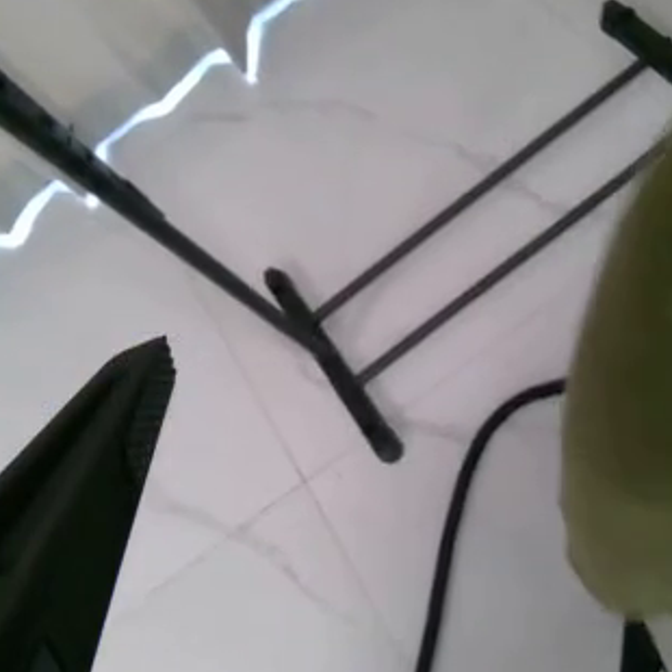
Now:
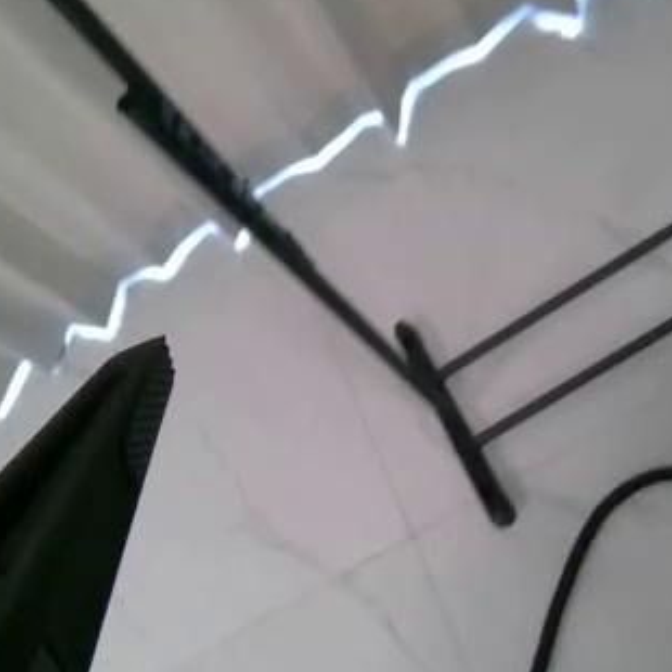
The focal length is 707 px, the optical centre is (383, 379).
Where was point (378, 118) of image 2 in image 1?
[224, 55]
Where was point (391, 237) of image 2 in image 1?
[251, 181]
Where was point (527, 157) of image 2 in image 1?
[382, 87]
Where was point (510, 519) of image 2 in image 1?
[397, 453]
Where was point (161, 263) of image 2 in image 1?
[6, 229]
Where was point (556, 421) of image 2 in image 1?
[433, 352]
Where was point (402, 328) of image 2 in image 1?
[272, 275]
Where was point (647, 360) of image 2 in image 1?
[514, 283]
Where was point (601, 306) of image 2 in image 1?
[467, 234]
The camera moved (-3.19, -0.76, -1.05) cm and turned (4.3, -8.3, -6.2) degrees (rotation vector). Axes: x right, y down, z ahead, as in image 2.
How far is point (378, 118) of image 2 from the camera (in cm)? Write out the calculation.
Match in image 1: (224, 55)
Lens distortion: small
Corrected for the turn = (224, 55) rotated by (-4.3, 8.3, 6.2) degrees = (363, 113)
Disparity in x = 363 - 378 = -15 px
Pixels from centre = 363 - 383 = -20 px
Depth = (focal length × move right - pixels from centre × move ahead) / disparity = (707 × (-3.19) - (-20) × (-1.05)) / (-15) = (-2255.33 - 21) / (-15) = -2276.33 / (-15) = 151.8 cm
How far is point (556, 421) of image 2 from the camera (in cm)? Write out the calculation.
Match in image 1: (433, 352)
Lens distortion: small
Corrected for the turn = (433, 352) rotated by (-4.3, 8.3, 6.2) degrees = (537, 416)
Disparity in x = 537 - 556 = -19 px
Pixels from centre = 537 - 383 = 154 px
Depth = (focal length × move right - pixels from centre × move ahead) / disparity = (707 × (-3.19) - 154 × (-1.05)) / (-19) = (-2255.33 - (-161.7)) / (-19) = -2093.63 / (-19) = 110.2 cm
